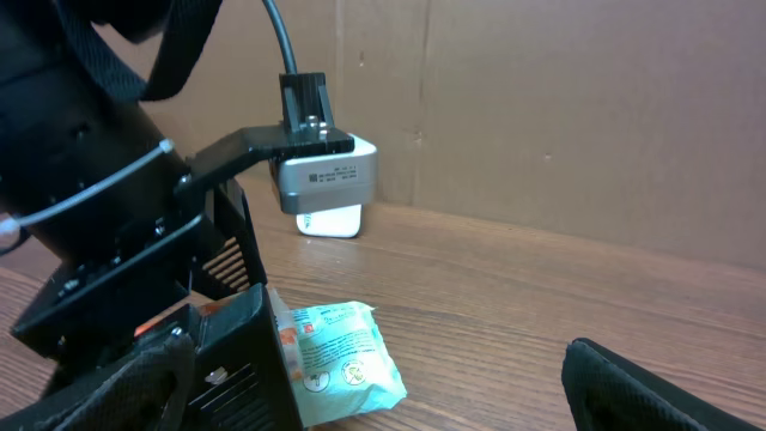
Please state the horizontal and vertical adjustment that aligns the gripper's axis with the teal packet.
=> Left: 0.5 in, down: 3.3 in.
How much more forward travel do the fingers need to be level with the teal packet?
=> Approximately 2.6 in.
